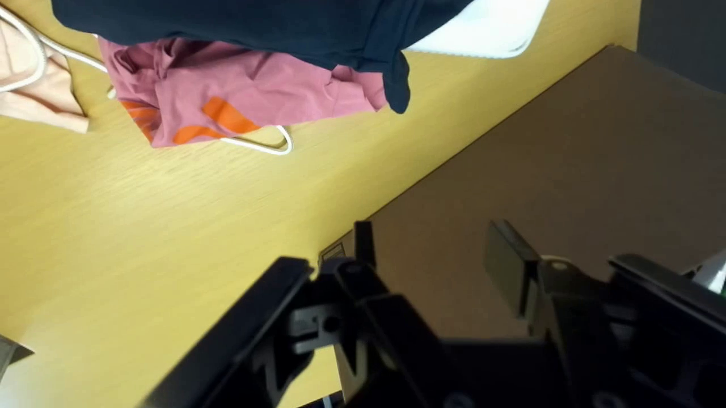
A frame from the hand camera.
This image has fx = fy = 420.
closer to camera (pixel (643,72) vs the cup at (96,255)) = Not found
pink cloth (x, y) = (250,90)
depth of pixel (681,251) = 31.6 centimeters
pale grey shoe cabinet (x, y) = Pale grey shoe cabinet not visible
